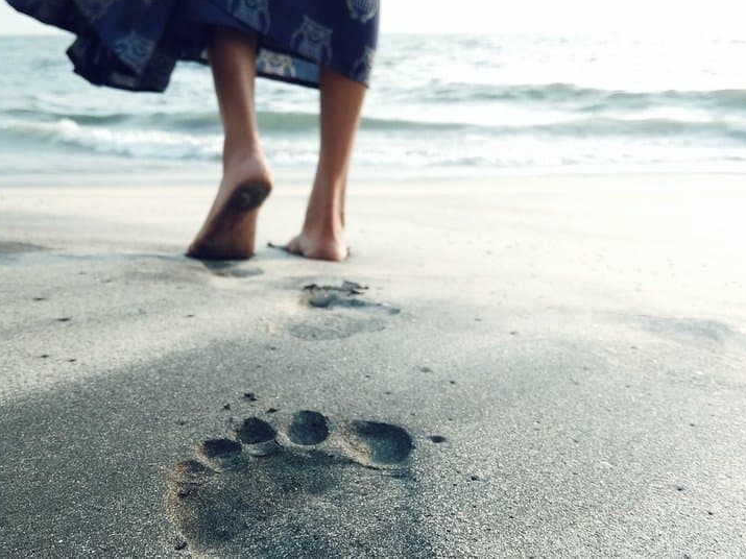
Relative to the camera, the footprint in sand at (298,491) sits at a depth of 50.3 centimeters.
The estimated depth of the surface at (539,379) from the camera is 59.0 centimeters.
The straight-line distance between the surface at (223,431) and the footprint in sand at (298,491) is 5.0 centimeters.
